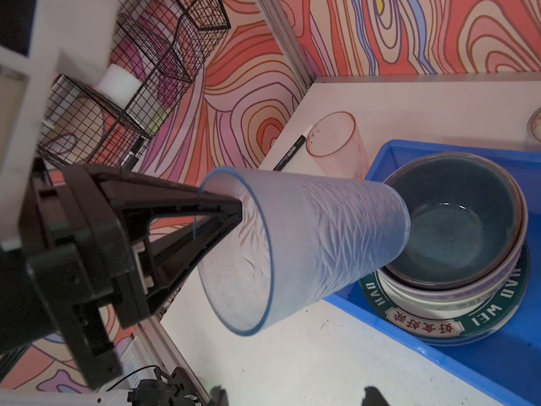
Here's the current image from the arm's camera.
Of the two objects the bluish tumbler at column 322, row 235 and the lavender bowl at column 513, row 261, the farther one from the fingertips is the lavender bowl.
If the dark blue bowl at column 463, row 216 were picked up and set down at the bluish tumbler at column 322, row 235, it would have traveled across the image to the left.
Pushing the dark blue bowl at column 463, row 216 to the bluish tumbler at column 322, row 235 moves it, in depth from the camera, closer
